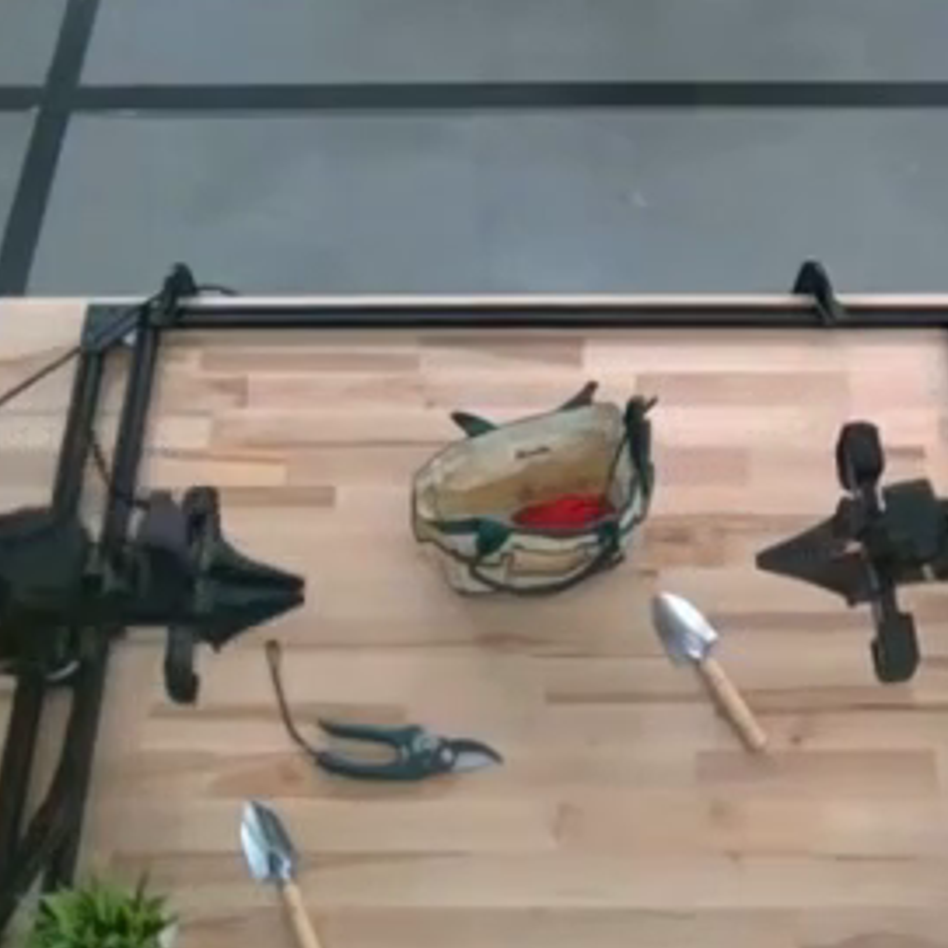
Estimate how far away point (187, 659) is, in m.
0.800
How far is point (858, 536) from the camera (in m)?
0.831
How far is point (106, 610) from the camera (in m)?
0.841
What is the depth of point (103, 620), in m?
0.848
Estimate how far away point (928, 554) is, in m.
0.741
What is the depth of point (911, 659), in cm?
76.7
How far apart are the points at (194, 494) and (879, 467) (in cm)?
54.0
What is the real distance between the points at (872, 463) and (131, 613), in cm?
56.8
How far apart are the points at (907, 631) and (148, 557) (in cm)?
54.2
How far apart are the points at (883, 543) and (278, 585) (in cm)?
47.1
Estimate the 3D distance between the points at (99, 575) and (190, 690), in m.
0.115
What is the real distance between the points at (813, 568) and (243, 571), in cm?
44.1
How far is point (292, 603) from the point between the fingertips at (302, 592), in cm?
1.7
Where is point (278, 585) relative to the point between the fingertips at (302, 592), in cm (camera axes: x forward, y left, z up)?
0.1, 2.0, 0.6
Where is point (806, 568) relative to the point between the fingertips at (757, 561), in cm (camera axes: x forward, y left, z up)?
-1.8, -3.2, -0.4
